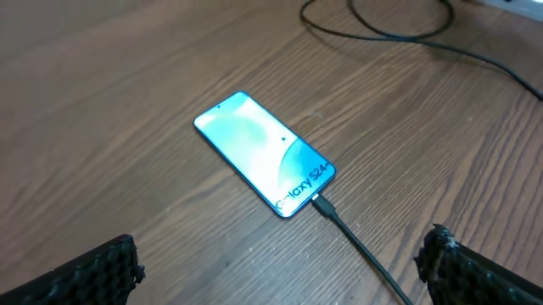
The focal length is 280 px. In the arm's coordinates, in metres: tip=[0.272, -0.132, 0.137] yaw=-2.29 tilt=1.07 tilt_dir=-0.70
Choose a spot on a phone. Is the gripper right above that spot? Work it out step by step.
Phone: pixel (287, 172)
Going straight down, the gripper lands at: (275, 303)
Gap right in the picture ≈ 0.011 m
Gap up in the picture ≈ 0.113 m
Picture right, in the arm's axes = (cos(yaw), sin(yaw)) = (cos(-2.29), sin(-2.29)) = (-0.659, -0.752)
Picture up, in the arm's axes = (-sin(yaw), cos(yaw)) = (0.752, -0.659)
Move = gap right × picture right + gap up × picture up = 0.011 × (-0.659, -0.752) + 0.113 × (0.752, -0.659) = (0.078, -0.083) m
Goal = tip + move = (0.272, -0.132) + (0.078, -0.083) = (0.350, -0.215) m
Length of the move = √(0.078² + (-0.083)²) = 0.114 m
Lined up (within 0.02 m)? 0.114 ≥ 0.02, so no
